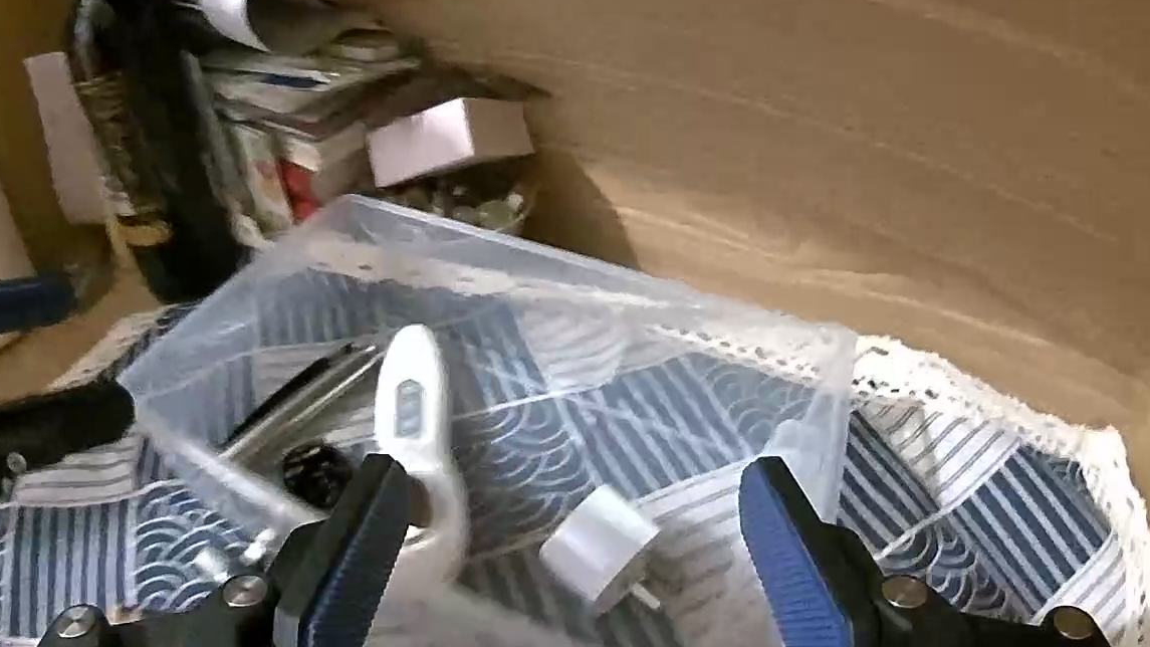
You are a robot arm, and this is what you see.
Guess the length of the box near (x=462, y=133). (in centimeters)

Best guess, 9.5 cm.

